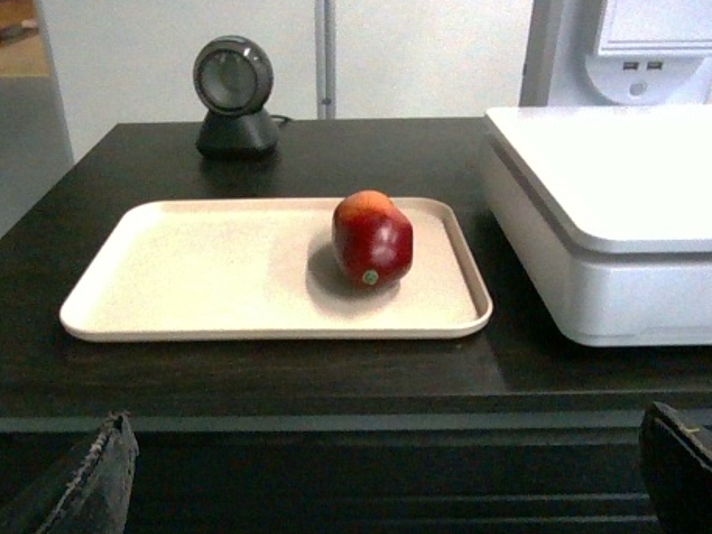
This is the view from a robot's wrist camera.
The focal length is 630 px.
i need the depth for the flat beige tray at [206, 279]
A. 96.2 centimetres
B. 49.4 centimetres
B
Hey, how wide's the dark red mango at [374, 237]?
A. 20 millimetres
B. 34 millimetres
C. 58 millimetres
C
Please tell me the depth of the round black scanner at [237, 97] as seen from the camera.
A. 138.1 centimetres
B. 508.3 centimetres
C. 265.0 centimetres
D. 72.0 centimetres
D
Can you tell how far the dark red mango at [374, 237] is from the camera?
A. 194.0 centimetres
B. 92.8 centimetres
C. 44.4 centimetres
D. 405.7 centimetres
C
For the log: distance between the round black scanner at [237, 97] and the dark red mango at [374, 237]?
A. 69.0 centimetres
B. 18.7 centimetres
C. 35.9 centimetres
C
